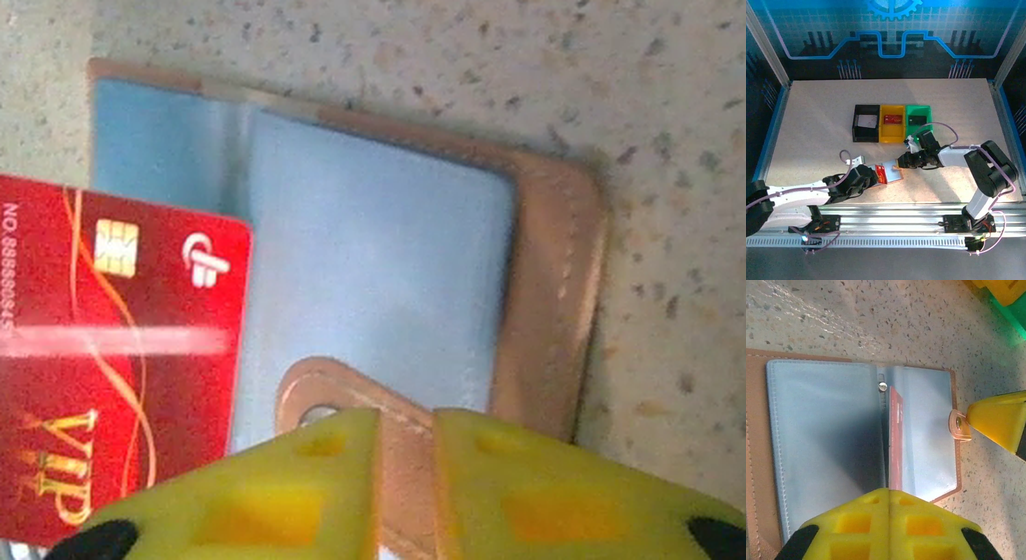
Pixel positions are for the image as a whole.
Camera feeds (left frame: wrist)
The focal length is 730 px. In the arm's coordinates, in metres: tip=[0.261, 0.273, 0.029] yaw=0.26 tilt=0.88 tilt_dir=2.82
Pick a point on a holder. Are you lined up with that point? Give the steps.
Holder: pixel (376, 259)
Spot straight below the gripper: (507, 404)
Error right in the picture ≈ -0.019 m
Error up in the picture ≈ 0.021 m
Picture right, in the arm's axes = (cos(yaw), sin(yaw)) = (cos(0.26), sin(0.26)) = (0.966, 0.257)
Picture up, in the arm's axes = (-sin(yaw), cos(yaw)) = (-0.257, 0.966)
Move = error right * picture right + error up * picture up = -0.019 * (0.966, 0.257) + 0.021 * (-0.257, 0.966) = (-0.024, 0.015) m
Target = tip + move = (0.261, 0.273) + (-0.024, 0.015) = (0.237, 0.288) m
Distance to move = sqrt((-0.024)^2 + 0.015^2) = 0.028 m
Lined up (within 0.02 m)? 0.028 >= 0.02, so no
